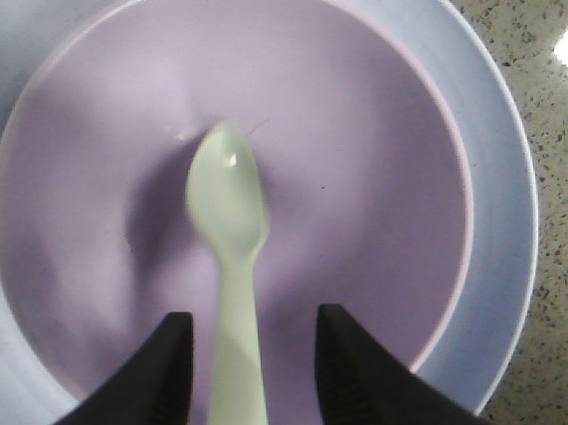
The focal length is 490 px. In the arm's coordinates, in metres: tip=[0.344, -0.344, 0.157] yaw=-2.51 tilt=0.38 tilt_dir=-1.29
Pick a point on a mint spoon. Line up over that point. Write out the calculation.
Mint spoon: at (229, 199)
Spot straight below the gripper: (245, 323)
Offset right in the image: about -0.001 m
Offset up in the image: about 0.036 m
Image right, in the arm's axes = (cos(yaw), sin(yaw)) = (cos(-2.51), sin(-2.51)) = (-0.807, -0.590)
Image up, in the arm's axes = (-sin(yaw), cos(yaw)) = (0.590, -0.807)
Move = offset right * image right + offset up * image up = -0.001 * (-0.807, -0.590) + 0.036 * (0.590, -0.807) = (0.022, -0.028) m
Goal = tip + move = (0.344, -0.344) + (0.022, -0.028) = (0.366, -0.372) m
Length of the move = sqrt(0.022^2 + (-0.028)^2) = 0.036 m
Already lined up (within 0.02 m)? 0.036 >= 0.02, so no
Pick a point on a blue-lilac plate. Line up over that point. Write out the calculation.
Blue-lilac plate: at (502, 199)
Spot straight below the gripper: (245, 323)
Offset right in the image: about 0.106 m
Offset up in the image: about 0.036 m
Image right, in the arm's axes = (cos(yaw), sin(yaw)) = (cos(-2.51), sin(-2.51)) = (-0.807, -0.590)
Image up, in the arm's axes = (-sin(yaw), cos(yaw)) = (0.590, -0.807)
Move = offset right * image right + offset up * image up = 0.106 * (-0.807, -0.590) + 0.036 * (0.590, -0.807) = (-0.064, -0.092) m
Goal = tip + move = (0.344, -0.344) + (-0.064, -0.092) = (0.280, -0.436) m
Length of the move = sqrt((-0.064)^2 + (-0.092)^2) = 0.112 m
Already lined up (within 0.02 m)? 0.112 >= 0.02, so no
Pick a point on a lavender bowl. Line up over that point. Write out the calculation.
Lavender bowl: at (363, 199)
Spot straight below the gripper: (245, 323)
Offset right in the image: about 0.048 m
Offset up in the image: about 0.035 m
Image right, in the arm's axes = (cos(yaw), sin(yaw)) = (cos(-2.51), sin(-2.51)) = (-0.807, -0.590)
Image up, in the arm's axes = (-sin(yaw), cos(yaw)) = (0.590, -0.807)
Move = offset right * image right + offset up * image up = 0.048 * (-0.807, -0.590) + 0.035 * (0.590, -0.807) = (-0.018, -0.057) m
Goal = tip + move = (0.344, -0.344) + (-0.018, -0.057) = (0.326, -0.401) m
Length of the move = sqrt((-0.018)^2 + (-0.057)^2) = 0.060 m
Already lined up (within 0.02 m)? 0.060 >= 0.02, so no
